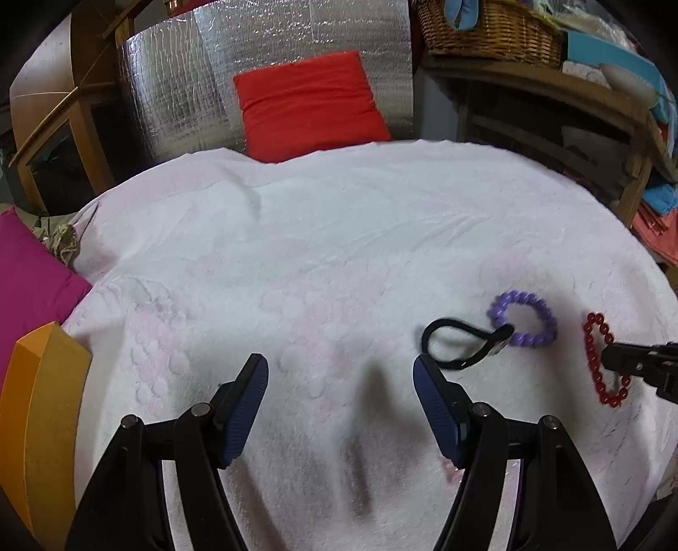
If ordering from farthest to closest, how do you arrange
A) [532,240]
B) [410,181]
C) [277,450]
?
[410,181]
[532,240]
[277,450]

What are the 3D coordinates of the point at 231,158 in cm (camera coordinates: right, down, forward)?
(-22.1, -27.5, 45.6)

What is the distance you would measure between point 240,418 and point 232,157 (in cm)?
53.7

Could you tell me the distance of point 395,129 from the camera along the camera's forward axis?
32.48 inches

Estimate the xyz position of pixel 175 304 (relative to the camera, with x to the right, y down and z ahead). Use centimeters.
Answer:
(-16.0, 1.4, 22.0)

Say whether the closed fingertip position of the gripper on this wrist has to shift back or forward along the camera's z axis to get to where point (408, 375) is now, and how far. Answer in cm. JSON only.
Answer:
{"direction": "forward", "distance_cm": 2.1}

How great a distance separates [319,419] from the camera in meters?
0.14

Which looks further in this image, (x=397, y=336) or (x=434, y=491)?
(x=397, y=336)

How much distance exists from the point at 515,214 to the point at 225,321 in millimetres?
343

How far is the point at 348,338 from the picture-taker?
0.574ft

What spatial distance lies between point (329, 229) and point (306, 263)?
5.7 centimetres

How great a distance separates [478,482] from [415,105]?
1.10 metres

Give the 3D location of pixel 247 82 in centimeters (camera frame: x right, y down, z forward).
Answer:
(-27.9, -64.1, 57.3)

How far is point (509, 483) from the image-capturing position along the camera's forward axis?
91 mm

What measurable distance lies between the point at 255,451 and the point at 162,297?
190 mm

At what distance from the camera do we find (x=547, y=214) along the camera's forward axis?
26.1 cm

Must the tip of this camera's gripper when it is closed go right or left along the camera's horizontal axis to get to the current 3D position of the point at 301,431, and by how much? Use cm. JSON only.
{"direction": "left", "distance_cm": 2.2}

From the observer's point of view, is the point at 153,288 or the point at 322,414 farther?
the point at 153,288

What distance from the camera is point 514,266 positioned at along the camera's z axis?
0.20 metres

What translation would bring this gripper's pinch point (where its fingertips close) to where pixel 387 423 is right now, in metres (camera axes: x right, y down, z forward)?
(0.028, 0.040, 0.002)

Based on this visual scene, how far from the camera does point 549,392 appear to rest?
0.12m

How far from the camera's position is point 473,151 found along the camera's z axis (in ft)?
1.47

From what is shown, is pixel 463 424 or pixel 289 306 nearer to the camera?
pixel 463 424

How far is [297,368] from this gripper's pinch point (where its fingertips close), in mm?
48

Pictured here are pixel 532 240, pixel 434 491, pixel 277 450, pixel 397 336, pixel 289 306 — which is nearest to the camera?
pixel 434 491

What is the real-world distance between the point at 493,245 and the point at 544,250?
2.72 inches

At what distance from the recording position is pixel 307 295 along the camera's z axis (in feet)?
0.67
